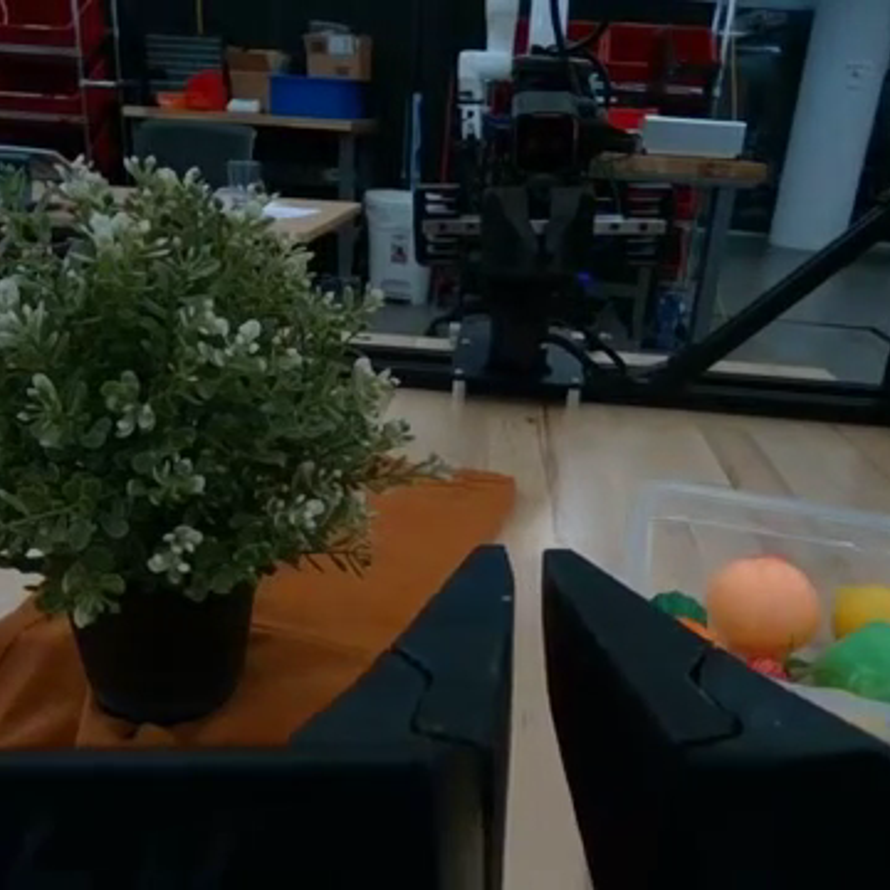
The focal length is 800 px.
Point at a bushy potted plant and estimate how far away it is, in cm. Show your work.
Position in the image: (134, 443)
Opposite edges: (37, 596), (269, 225)
Span in pixels = sqrt((269 - 37)^2 + (596 - 225)^2) = 438 px
Actual span ≈ 14.4 cm
Depth = focal length * actual span / span in pixels = 800 * 14.4 / 438 = 26.3 cm
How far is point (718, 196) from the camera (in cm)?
259.1
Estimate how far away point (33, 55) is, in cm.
461.4
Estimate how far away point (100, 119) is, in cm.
472.8
